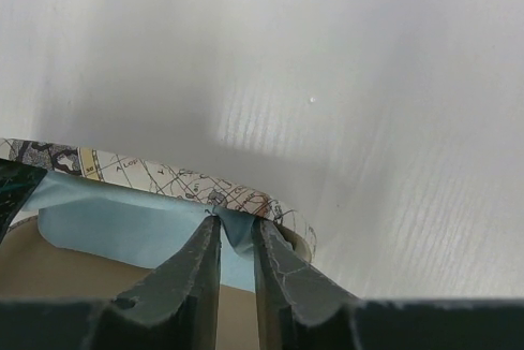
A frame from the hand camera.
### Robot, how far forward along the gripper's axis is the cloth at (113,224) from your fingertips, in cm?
2.5 cm.

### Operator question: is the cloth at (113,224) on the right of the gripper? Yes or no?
No.

